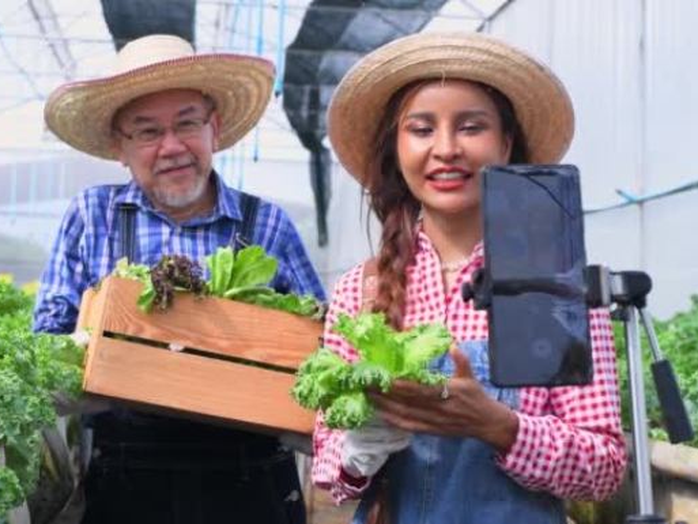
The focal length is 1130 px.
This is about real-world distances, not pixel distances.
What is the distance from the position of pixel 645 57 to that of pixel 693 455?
17.8 ft

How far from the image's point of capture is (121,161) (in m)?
2.95

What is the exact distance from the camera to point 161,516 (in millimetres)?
2610

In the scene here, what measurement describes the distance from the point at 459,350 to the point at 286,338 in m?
0.84

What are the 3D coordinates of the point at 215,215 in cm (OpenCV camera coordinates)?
(-34, -12, 286)

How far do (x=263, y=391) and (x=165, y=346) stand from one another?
237mm

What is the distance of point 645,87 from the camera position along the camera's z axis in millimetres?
7847

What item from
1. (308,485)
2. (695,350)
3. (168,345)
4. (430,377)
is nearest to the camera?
(430,377)

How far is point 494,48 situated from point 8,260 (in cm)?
2071

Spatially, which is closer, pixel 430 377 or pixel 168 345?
pixel 430 377

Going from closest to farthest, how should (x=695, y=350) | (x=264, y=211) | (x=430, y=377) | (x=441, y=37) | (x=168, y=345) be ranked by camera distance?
(x=430, y=377)
(x=441, y=37)
(x=168, y=345)
(x=264, y=211)
(x=695, y=350)

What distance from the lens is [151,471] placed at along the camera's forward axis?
8.59 feet

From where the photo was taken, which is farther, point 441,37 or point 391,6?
point 391,6

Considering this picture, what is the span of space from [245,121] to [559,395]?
173 centimetres

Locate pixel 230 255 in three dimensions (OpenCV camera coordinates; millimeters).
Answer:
(-271, -16, 2589)

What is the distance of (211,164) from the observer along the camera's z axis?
113 inches

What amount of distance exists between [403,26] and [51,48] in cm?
708

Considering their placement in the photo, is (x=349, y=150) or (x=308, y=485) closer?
(x=349, y=150)

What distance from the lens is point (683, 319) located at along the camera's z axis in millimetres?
5459

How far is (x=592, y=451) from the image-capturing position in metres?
1.78

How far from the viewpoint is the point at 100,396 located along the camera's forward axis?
2.46 metres

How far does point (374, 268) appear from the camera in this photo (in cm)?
209

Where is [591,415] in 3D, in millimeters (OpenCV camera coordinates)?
(387, 246, 1822)
